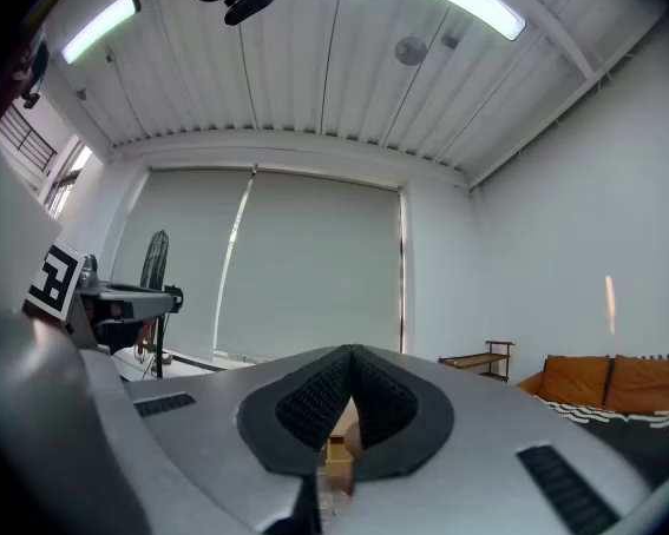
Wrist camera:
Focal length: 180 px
Question: Let me check the distance from the surface at 326,304 to the surface at 441,203. Reply in plain English.
Answer: That's roughly 1.76 metres.

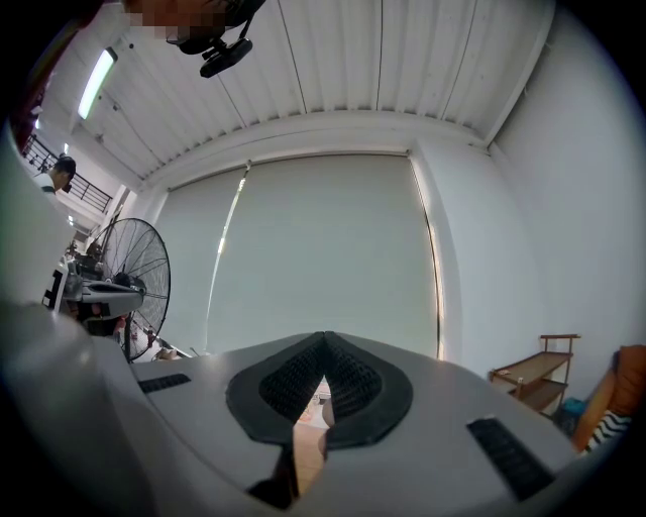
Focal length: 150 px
Question: Let me check the distance from the surface at 310,272 to the surface at 366,152. Reply in plain English.
Answer: That's roughly 1.32 metres.

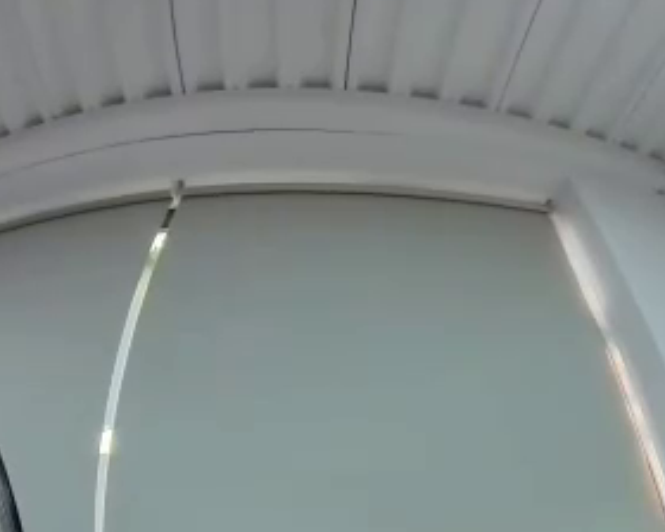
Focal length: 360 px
Question: Let me check the distance from the surface at 433,431 to the surface at 518,497. Reply in plain English.
Answer: That's roughly 0.33 metres.

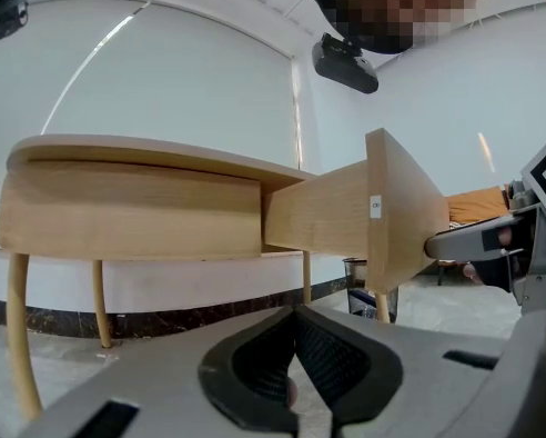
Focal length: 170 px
Question: Let me check the distance from the surface at 150,106 to the surface at 152,142. Reply in plain English.
Answer: That's roughly 1.01 metres.

